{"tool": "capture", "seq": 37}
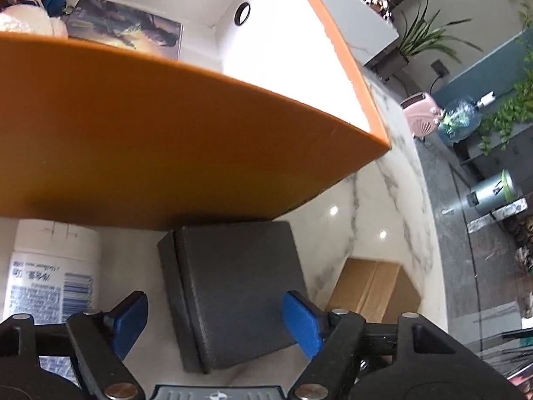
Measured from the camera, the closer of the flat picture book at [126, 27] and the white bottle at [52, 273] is the white bottle.
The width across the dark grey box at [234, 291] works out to 2.8 inches.
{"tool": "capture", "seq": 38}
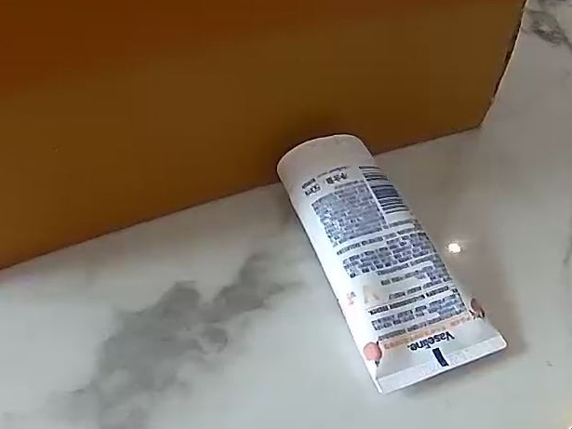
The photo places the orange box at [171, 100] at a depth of 9.6 inches.
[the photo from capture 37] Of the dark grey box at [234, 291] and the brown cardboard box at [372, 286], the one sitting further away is the brown cardboard box.
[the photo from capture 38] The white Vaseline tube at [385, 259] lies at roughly 10.3 inches from the camera.
